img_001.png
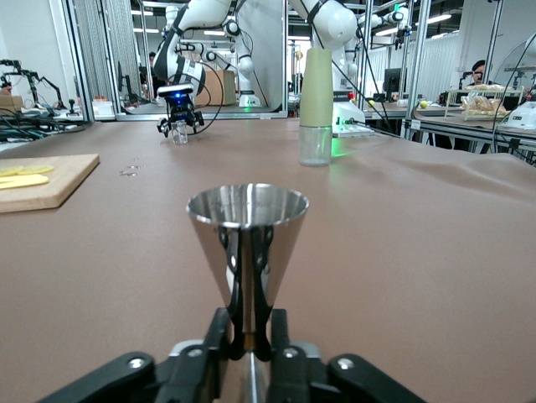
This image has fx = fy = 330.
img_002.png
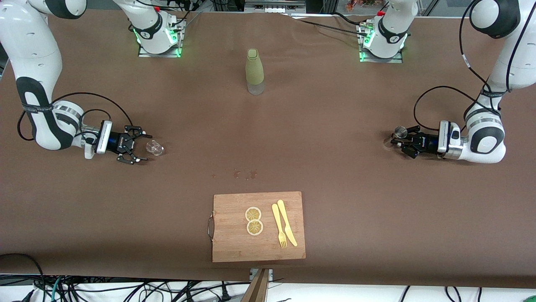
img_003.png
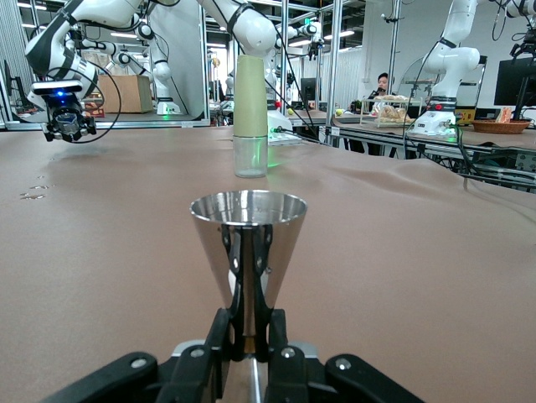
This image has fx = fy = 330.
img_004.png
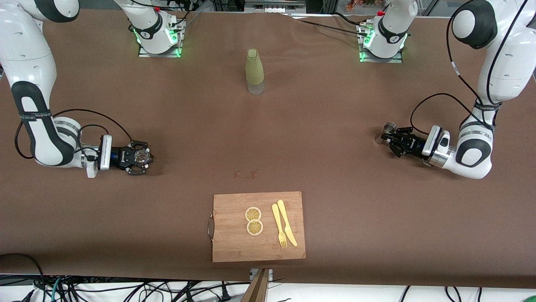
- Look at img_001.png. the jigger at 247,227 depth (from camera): 4.2 in.
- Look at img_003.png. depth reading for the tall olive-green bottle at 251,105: 24.9 in.
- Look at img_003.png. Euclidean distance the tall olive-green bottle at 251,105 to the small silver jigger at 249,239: 22.0 in.
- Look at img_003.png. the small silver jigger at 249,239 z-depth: 4.4 in.
